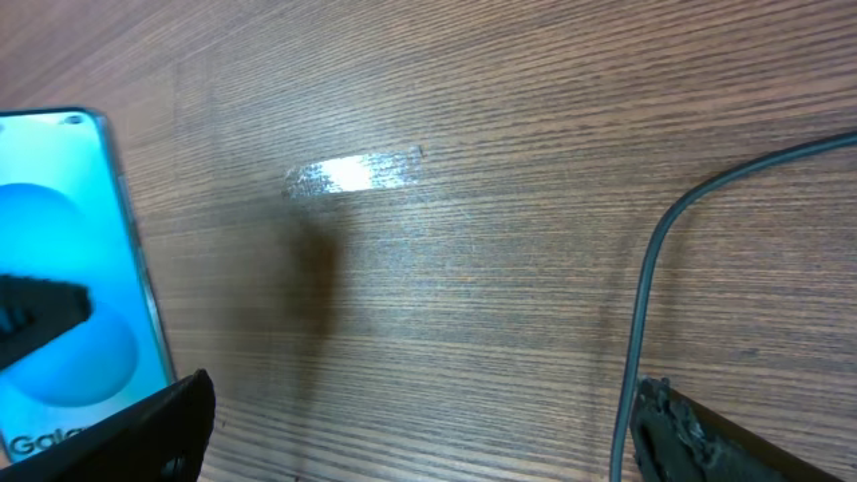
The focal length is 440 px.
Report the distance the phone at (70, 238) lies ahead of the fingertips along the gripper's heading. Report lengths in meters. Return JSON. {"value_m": 0.074}
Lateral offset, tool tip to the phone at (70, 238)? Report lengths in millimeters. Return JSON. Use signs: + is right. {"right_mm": -133}
